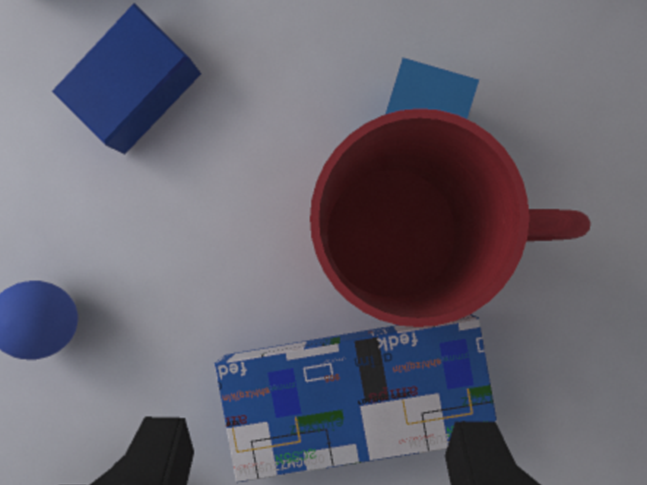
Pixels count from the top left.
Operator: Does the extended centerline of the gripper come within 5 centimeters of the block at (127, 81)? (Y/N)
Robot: N
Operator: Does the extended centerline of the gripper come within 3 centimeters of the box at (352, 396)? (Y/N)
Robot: N
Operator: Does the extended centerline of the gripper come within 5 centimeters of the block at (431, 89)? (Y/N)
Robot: N
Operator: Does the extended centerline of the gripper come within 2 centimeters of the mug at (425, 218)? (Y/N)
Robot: N
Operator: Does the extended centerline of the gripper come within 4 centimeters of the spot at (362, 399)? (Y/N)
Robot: N
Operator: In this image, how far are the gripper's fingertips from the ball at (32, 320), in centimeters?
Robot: 16.7
